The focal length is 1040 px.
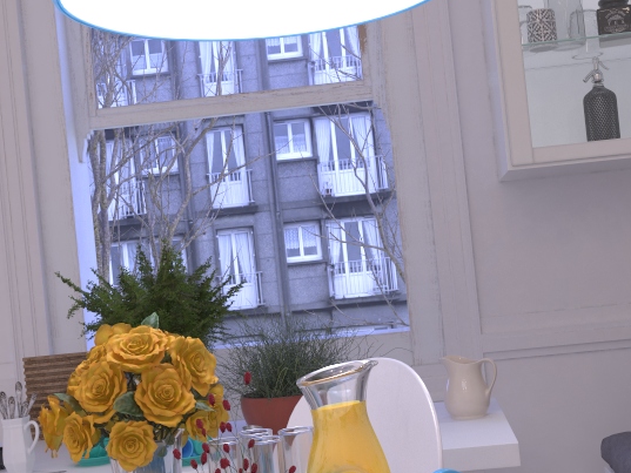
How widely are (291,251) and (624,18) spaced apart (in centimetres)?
403

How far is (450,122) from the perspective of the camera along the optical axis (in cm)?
318

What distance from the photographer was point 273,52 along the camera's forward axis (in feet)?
11.1

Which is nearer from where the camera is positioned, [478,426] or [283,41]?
[478,426]

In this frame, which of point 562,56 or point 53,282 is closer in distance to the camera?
point 562,56

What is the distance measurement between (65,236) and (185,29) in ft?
5.78

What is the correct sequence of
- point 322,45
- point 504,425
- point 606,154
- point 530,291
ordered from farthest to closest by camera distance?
point 322,45 → point 530,291 → point 606,154 → point 504,425

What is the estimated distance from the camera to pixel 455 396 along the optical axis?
99.6 inches

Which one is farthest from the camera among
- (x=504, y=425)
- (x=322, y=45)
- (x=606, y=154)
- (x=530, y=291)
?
(x=322, y=45)

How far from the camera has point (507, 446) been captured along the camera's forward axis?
214cm

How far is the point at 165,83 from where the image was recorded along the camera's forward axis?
343 centimetres

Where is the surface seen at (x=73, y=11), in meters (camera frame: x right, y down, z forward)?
(-0.34, -0.32, 1.51)

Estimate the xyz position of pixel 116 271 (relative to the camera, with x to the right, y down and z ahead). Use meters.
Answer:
(-1.26, 0.23, 6.71)

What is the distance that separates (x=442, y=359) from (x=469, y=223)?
0.70 m

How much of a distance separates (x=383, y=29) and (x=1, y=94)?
1214 millimetres

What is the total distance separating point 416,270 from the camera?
127 inches

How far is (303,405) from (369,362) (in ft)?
2.54

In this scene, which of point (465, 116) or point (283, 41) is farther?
point (283, 41)

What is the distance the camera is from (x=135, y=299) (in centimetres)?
269

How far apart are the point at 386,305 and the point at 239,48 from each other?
336 cm

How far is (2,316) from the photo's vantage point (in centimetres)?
332

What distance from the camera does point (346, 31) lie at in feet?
11.1

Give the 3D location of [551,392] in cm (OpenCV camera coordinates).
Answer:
(72, 48, 313)
